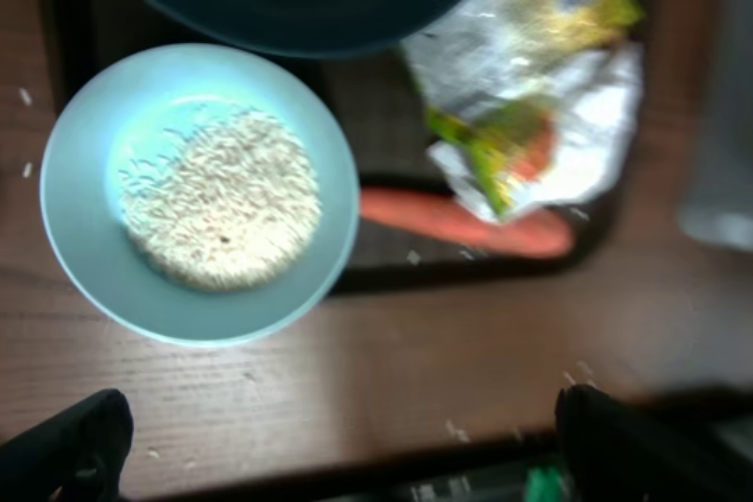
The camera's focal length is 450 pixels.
1. To tap the carrot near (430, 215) on the edge farthest from the gripper, which edge should the gripper aim for, left or right as seen by the camera?
Right
2. From the camera's view, to sweep the carrot away from the gripper, do you sweep to the left?
No
